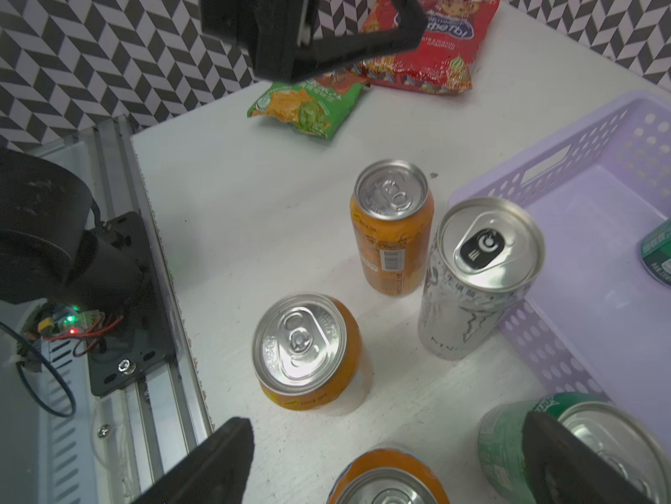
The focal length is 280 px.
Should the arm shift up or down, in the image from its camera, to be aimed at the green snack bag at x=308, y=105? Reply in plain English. The gripper should go up.
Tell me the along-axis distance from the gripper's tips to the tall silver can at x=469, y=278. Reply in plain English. Roughly 0.057 m.
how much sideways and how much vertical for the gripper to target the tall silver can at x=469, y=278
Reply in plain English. 0.047 m right and 0.021 m up should do it.
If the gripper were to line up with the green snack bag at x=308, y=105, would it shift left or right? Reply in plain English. Left.
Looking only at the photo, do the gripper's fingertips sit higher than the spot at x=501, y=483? Yes.
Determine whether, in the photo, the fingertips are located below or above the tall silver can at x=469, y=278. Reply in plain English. The fingertips appear below the tall silver can at x=469, y=278 in the photo.
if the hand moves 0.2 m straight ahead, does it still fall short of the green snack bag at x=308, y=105 yes
